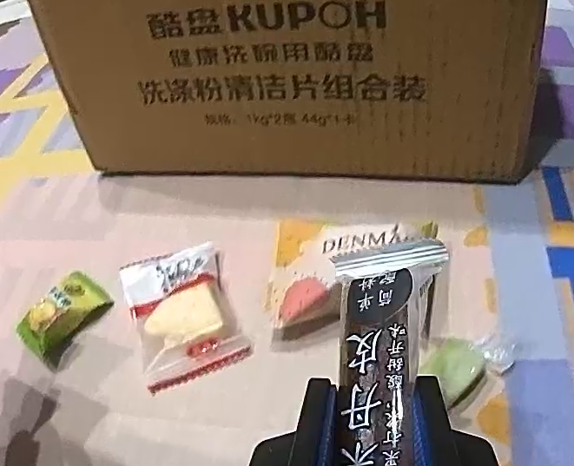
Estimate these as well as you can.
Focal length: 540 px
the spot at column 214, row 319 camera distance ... 20.8 cm.
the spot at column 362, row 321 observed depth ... 12.6 cm.
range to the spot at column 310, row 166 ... 26.5 cm.
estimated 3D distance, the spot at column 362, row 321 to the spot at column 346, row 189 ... 14.3 cm.
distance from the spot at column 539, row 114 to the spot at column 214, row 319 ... 21.7 cm.
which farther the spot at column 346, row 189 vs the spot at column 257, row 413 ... The spot at column 346, row 189.
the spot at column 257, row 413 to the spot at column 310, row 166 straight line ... 12.8 cm.
